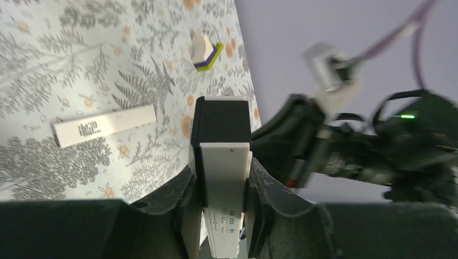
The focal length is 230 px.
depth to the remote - 30.7 cm.
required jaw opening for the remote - 2.8 cm.
